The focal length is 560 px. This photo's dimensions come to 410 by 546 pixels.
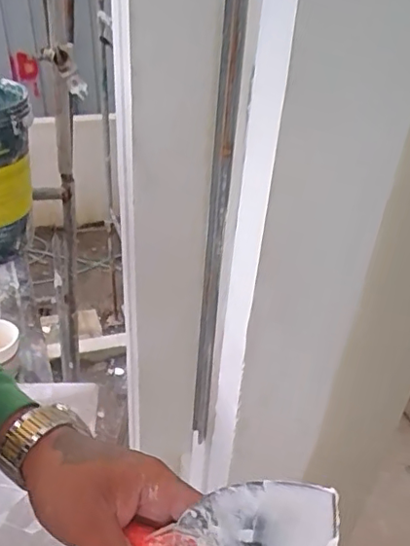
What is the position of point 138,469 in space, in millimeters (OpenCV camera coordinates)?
(-40, 119, 326)

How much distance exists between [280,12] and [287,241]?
37.6 cm

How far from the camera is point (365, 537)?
2301 millimetres

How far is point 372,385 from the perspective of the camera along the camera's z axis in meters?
1.18

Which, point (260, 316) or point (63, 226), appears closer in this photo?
point (260, 316)

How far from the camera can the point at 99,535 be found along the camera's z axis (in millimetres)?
311

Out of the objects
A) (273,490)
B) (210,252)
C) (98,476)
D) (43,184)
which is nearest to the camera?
(273,490)

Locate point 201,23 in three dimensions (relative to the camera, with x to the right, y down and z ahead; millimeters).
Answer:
(-9, -508, 1221)

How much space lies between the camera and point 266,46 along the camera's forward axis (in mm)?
1026

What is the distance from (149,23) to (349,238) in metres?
0.76

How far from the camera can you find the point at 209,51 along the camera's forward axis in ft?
4.17

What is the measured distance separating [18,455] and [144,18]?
4.208 feet

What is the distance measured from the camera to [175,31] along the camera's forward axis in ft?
4.34

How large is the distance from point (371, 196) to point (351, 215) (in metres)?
0.06

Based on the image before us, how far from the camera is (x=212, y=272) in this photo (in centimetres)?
90.7

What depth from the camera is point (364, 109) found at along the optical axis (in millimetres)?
813

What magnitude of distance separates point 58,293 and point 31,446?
1.49 meters

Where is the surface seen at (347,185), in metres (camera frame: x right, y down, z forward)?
(0.228, -0.137, 0.928)

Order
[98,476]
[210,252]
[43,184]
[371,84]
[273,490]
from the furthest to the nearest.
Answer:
[43,184] → [210,252] → [371,84] → [98,476] → [273,490]

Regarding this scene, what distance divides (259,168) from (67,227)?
2.687 ft

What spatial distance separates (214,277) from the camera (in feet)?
2.98

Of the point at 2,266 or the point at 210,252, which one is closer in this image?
the point at 210,252

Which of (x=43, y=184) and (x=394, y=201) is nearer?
(x=394, y=201)
